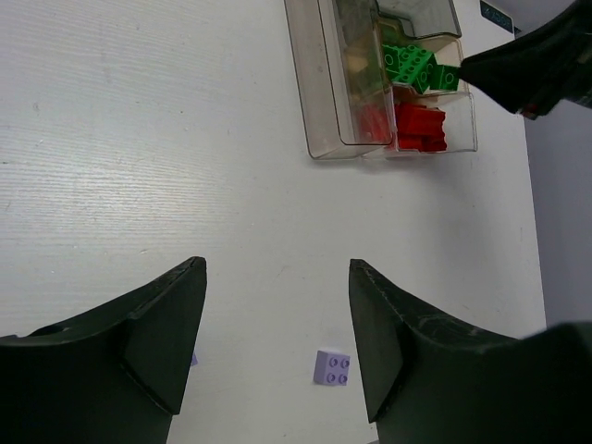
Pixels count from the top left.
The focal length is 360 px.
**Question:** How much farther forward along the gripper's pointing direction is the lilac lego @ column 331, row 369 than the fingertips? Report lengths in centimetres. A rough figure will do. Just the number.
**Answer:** 4

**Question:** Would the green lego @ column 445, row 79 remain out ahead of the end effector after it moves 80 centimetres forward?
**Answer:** no

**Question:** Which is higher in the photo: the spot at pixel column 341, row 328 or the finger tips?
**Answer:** the finger tips

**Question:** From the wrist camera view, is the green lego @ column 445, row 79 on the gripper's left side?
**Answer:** no

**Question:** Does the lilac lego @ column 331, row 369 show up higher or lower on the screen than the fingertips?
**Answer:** lower

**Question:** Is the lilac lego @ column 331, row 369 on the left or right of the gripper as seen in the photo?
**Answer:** right

